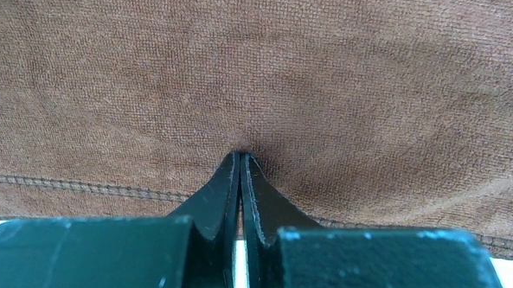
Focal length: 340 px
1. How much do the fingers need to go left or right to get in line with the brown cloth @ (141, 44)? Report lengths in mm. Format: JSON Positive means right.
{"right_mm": -36}
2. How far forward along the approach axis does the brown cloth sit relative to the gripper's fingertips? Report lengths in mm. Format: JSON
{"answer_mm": 19}
